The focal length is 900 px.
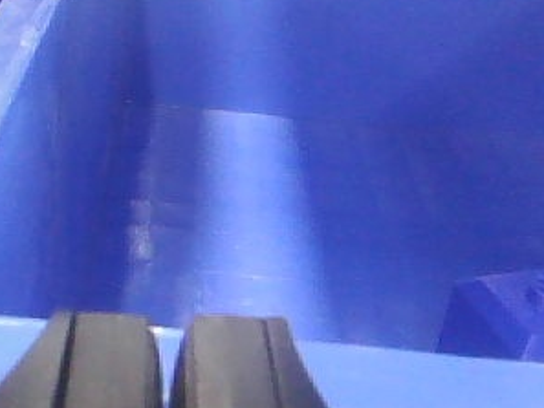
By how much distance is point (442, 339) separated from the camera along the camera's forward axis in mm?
358

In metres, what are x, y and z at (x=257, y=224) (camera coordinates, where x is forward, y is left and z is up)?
(0.499, 0.008, -0.011)

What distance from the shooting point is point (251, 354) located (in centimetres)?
10.9

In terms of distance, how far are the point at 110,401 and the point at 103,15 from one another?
34.5cm

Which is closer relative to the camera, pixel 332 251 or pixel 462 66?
pixel 332 251

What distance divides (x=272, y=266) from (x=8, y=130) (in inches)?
10.15

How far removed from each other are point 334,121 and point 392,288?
18.5 centimetres

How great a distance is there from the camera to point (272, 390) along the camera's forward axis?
3.99 inches

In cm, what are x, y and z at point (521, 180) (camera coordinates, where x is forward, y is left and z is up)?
(58.4, -15.1, 1.5)

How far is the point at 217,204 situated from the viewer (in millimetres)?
511

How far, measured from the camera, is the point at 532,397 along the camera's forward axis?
5.97 inches

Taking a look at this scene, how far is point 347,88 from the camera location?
610 mm

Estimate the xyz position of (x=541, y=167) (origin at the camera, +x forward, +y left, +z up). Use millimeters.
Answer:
(602, -167, 24)

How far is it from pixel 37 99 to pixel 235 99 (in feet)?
1.169

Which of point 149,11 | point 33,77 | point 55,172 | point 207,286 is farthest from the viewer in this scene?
point 149,11

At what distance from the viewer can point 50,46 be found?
0.901ft

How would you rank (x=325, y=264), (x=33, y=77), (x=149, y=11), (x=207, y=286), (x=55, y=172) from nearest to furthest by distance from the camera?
(x=33, y=77) < (x=55, y=172) < (x=207, y=286) < (x=325, y=264) < (x=149, y=11)

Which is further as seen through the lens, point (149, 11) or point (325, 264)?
point (149, 11)

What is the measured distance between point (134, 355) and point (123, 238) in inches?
14.36

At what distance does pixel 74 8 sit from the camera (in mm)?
321

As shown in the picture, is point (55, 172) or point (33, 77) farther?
point (55, 172)

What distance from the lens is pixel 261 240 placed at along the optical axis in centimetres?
48.5

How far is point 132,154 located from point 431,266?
186 millimetres
